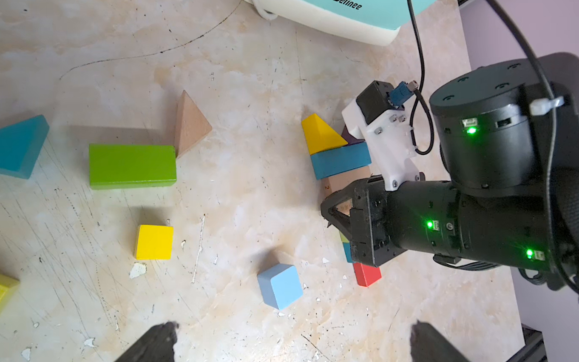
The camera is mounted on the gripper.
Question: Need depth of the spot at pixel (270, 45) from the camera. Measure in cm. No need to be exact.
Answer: The camera is 35 centimeters from the spot at pixel (270, 45).

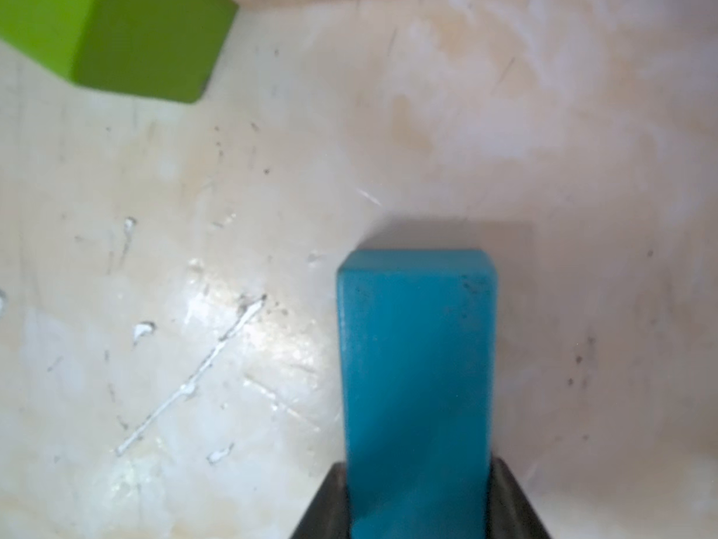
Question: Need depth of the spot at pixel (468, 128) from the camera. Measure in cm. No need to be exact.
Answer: The camera is 8 centimeters from the spot at pixel (468, 128).

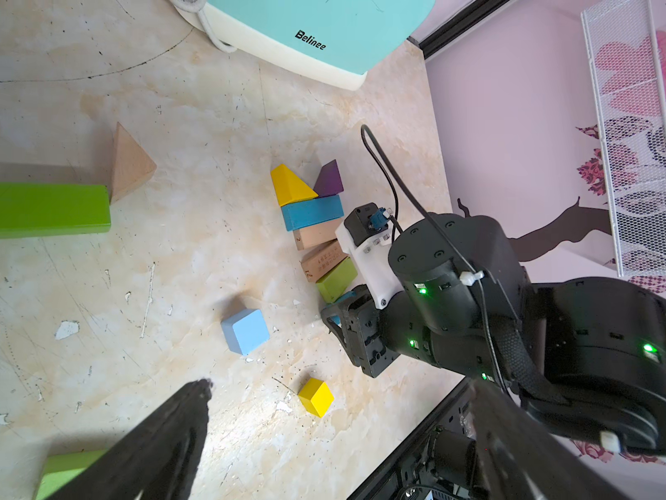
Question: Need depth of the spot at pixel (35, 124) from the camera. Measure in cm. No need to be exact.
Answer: The camera is 20 centimeters from the spot at pixel (35, 124).

